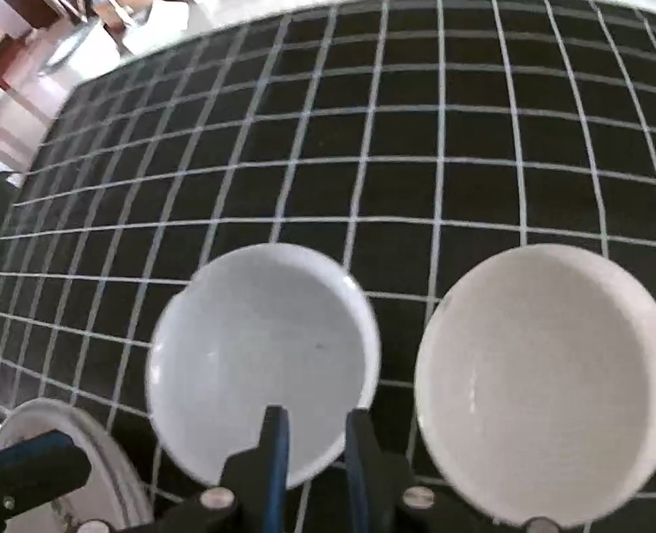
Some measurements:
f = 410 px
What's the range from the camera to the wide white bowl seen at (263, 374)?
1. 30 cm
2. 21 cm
2.
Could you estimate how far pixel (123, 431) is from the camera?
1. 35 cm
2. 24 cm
2.
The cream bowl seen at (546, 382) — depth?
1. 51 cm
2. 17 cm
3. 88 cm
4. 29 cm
2.
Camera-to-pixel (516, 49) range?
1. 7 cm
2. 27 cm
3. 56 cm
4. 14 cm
2.
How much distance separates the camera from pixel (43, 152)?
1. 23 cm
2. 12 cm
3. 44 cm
3.
